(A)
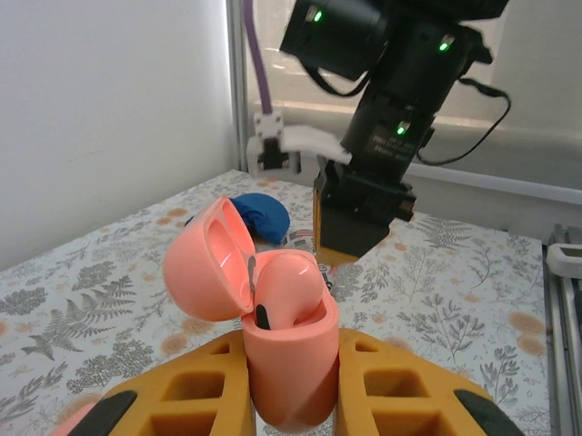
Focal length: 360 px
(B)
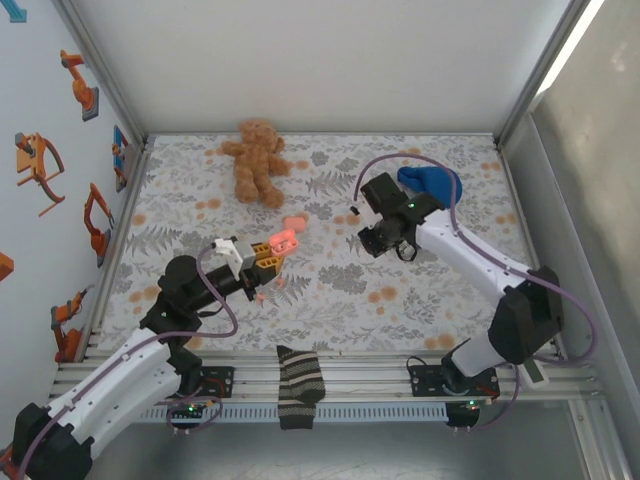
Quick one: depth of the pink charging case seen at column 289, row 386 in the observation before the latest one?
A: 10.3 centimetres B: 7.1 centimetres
B: 7.1 centimetres
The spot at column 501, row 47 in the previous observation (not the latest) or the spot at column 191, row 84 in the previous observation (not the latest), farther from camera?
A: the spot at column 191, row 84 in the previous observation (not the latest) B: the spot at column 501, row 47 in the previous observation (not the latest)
A: the spot at column 191, row 84 in the previous observation (not the latest)
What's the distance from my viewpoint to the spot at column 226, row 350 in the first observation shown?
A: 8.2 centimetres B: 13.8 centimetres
A: 8.2 centimetres
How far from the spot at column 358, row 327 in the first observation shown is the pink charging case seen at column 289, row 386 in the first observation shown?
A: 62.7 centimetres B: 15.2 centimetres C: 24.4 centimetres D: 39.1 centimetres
D: 39.1 centimetres
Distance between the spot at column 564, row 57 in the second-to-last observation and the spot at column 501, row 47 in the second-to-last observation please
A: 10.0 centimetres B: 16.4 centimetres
A: 10.0 centimetres
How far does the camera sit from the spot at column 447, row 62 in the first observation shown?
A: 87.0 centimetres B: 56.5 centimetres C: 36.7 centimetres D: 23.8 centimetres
D: 23.8 centimetres
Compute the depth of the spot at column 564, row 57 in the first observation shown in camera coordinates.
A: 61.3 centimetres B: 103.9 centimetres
A: 61.3 centimetres
